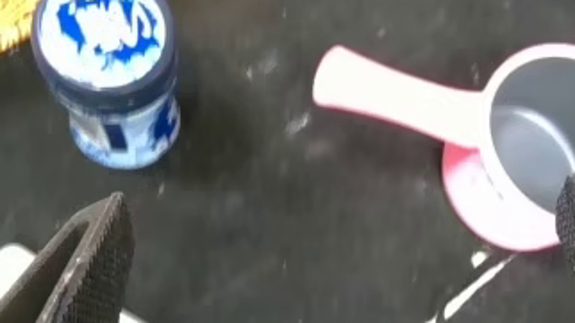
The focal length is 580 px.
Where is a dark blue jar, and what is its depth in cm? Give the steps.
Location: (104, 47)
Edge pixels: (54, 92), (175, 43)
Size in pixels = sqrt((175 - 54)^2 + (92 - 43)^2) = 131 px
Real size: about 4.5 cm
Depth = focal length * real size / size in pixels = 580 * 4.5 / 131 = 19.9 cm
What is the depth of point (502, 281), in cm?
28.8
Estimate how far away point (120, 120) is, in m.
0.214
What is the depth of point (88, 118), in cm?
21.5
